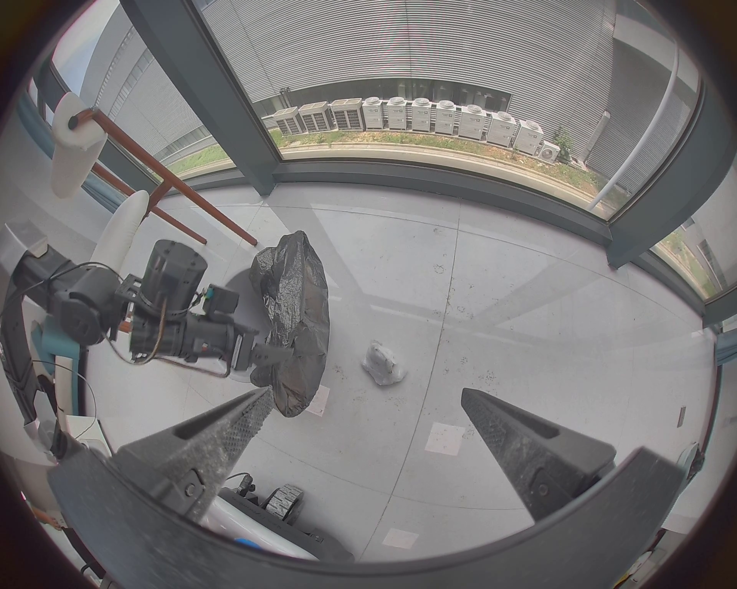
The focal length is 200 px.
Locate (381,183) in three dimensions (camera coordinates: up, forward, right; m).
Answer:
(0.409, 0.666, 0.049)

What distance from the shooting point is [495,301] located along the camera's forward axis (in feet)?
1.630

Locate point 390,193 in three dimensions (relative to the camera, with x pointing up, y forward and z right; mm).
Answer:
(365, 663, 82)

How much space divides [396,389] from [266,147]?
999 mm

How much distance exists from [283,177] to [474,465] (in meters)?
1.210

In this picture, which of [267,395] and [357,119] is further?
[357,119]

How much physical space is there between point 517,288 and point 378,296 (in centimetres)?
41.0

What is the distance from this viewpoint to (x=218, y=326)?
23.4cm

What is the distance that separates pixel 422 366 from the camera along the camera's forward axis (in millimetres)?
483

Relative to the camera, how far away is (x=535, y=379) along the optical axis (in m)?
0.413

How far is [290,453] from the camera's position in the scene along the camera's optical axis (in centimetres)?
45.7

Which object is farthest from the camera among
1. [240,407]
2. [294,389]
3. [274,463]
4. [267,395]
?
[274,463]

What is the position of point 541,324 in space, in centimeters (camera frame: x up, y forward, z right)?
(-8.1, 45.2, 49.4)

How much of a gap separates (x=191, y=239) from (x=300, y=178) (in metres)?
0.667

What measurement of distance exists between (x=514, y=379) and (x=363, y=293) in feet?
1.583

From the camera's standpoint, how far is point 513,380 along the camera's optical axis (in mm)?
427

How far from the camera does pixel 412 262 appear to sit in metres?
0.572

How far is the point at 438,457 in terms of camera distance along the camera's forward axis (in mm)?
403

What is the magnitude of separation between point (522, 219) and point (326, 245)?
681mm

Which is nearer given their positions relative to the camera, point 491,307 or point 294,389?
point 294,389

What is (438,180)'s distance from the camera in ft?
1.926

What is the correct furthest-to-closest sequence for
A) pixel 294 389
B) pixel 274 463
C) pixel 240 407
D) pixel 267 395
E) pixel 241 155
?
pixel 241 155 → pixel 274 463 → pixel 294 389 → pixel 267 395 → pixel 240 407

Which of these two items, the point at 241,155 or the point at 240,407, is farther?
the point at 241,155
